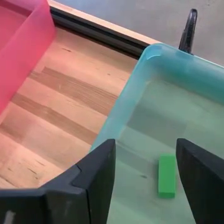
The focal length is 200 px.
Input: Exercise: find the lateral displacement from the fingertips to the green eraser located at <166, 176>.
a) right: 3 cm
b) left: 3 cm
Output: a
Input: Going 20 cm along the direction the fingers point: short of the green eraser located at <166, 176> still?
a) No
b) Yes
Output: a
